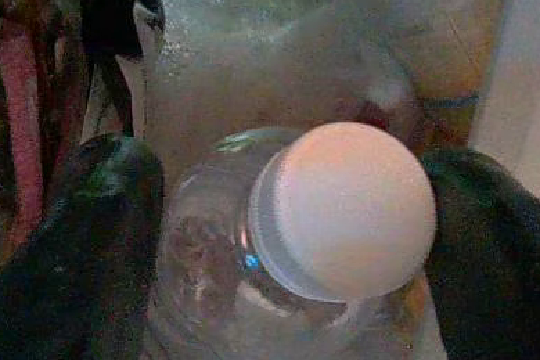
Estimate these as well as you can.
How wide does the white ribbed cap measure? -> 30 millimetres.
